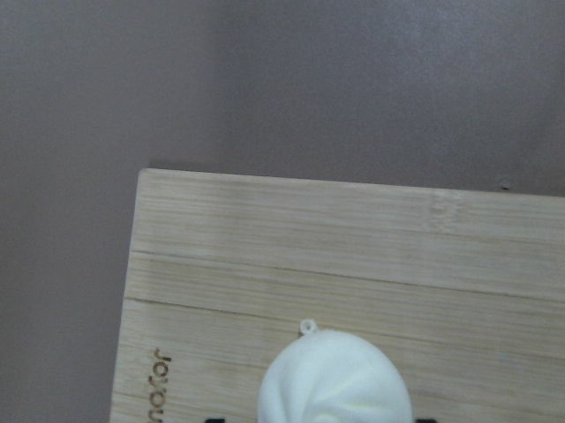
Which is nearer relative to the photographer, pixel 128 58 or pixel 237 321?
pixel 237 321

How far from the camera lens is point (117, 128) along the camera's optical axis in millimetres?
222

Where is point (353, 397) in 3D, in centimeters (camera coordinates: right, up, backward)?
(2.4, -6.5, -14.1)

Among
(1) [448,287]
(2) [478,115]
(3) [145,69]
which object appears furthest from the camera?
(3) [145,69]

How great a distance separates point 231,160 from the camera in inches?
8.23

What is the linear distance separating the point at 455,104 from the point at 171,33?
15.1 centimetres

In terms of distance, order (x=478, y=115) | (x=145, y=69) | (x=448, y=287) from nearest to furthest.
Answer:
(x=448, y=287), (x=478, y=115), (x=145, y=69)

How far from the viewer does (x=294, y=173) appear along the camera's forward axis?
0.203 metres

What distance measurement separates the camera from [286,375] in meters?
0.152

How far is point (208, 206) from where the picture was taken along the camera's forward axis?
0.191 m

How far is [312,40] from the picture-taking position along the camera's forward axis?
20.6 centimetres

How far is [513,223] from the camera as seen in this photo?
167mm

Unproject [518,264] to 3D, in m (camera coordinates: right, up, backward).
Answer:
(0.095, -0.022, -0.165)

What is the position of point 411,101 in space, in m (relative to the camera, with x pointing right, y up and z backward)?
(0.061, 0.052, -0.195)

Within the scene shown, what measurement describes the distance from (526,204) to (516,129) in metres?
0.040

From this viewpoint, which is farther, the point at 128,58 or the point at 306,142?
the point at 128,58

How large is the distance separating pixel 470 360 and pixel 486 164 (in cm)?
8.7

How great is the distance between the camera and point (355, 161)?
198 mm

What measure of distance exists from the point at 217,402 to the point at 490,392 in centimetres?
11.4

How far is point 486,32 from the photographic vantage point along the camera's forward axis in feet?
0.626

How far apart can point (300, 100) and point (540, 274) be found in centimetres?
13.1

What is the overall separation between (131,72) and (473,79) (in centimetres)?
17.6
